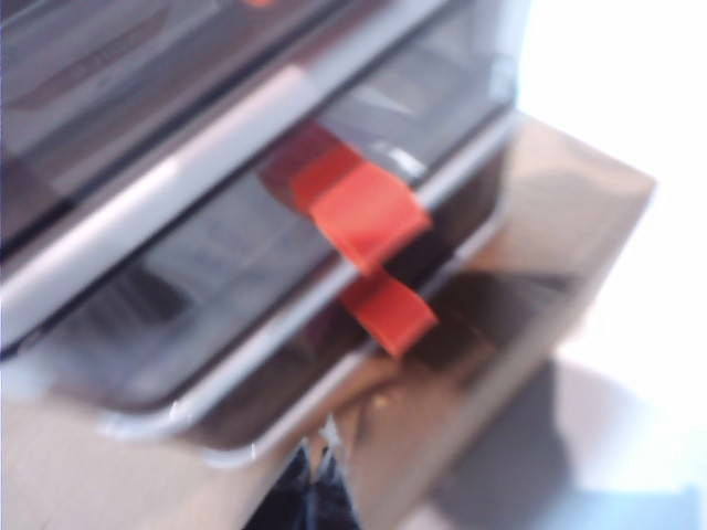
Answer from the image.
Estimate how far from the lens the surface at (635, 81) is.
31.1 centimeters
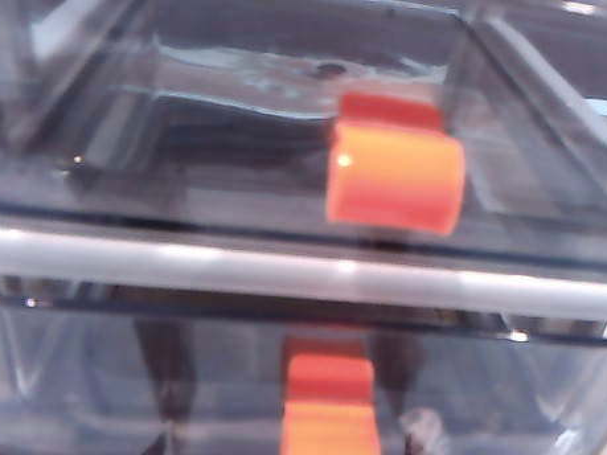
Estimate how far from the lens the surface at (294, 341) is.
10.9 centimeters
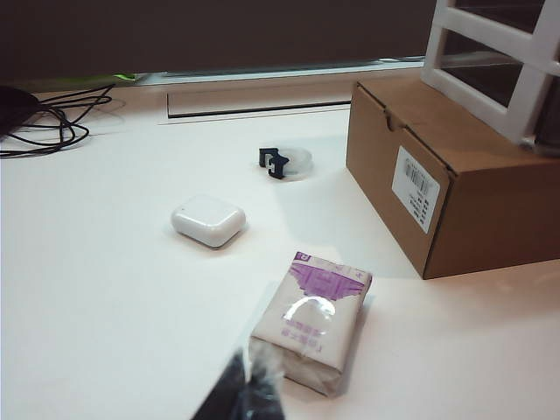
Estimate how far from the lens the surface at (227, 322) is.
25.9 centimeters
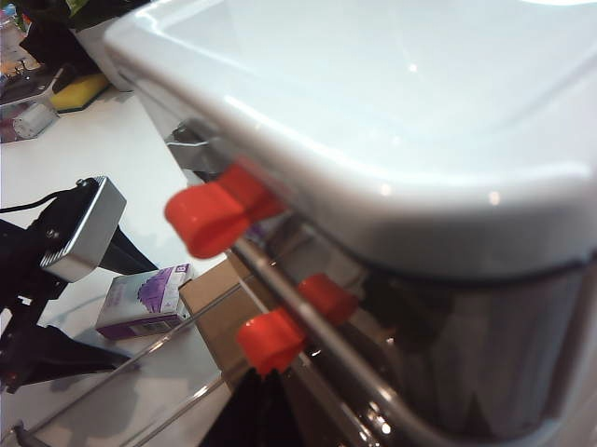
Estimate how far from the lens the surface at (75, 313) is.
40.9 centimeters
